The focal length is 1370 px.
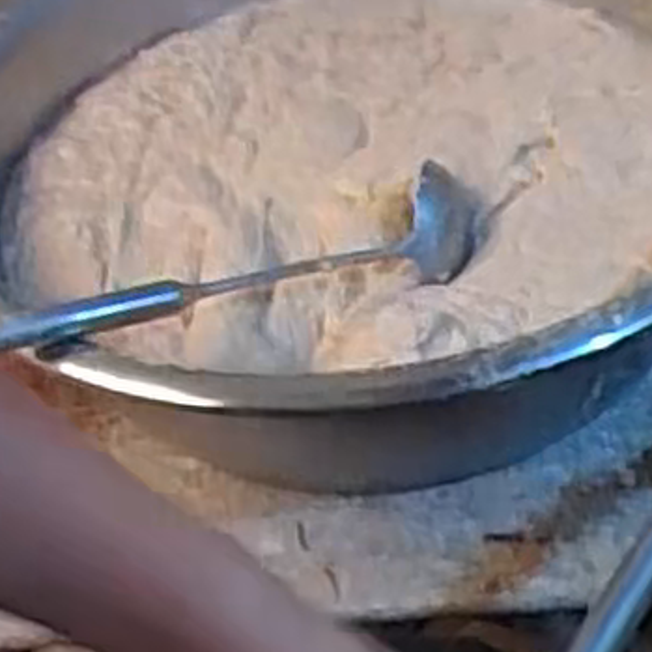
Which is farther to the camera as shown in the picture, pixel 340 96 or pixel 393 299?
pixel 340 96

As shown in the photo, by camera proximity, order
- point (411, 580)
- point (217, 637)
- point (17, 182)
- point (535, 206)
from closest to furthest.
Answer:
point (217, 637), point (411, 580), point (535, 206), point (17, 182)

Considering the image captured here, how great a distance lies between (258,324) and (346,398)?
0.15 m

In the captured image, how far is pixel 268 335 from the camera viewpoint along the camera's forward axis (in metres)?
0.86

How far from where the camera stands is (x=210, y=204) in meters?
0.95

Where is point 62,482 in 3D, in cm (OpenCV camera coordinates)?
(-8.6, 5.1, 45.0)

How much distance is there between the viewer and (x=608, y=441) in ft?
2.86

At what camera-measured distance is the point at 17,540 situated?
45.6 cm

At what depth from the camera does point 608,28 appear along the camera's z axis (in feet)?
3.51

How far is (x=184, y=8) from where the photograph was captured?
1193 mm

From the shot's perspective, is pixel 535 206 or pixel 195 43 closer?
pixel 535 206

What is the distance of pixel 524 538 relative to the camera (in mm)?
827

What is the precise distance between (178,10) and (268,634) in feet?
2.75

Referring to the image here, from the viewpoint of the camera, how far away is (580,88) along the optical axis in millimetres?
980

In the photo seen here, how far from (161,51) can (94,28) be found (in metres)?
0.06

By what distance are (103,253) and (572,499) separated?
35.4 cm

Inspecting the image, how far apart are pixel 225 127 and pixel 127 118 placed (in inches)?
3.06

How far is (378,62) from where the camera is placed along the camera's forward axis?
107.4 centimetres

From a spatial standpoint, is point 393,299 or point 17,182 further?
point 17,182

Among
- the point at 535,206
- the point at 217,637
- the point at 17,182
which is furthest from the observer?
the point at 17,182

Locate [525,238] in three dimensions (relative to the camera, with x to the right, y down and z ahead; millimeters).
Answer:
(131, -58, 892)

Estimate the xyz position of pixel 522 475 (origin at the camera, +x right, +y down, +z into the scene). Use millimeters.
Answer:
(125, 95, 866)

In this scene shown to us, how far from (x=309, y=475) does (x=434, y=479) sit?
7.9 centimetres
